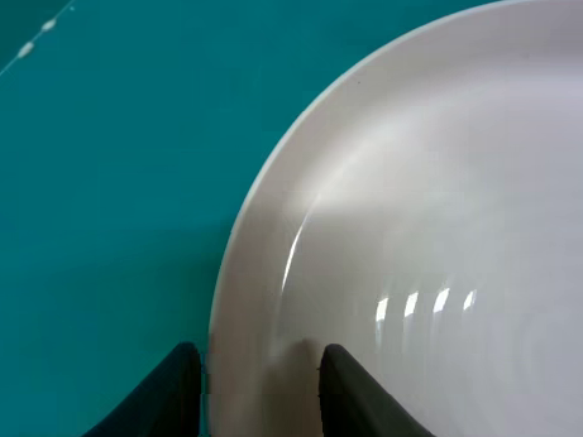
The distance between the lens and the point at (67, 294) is 0.115 meters.
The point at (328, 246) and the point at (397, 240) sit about 0.019 meters from each other.
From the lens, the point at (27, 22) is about 0.132 meters away.
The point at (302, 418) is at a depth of 0.103 meters.
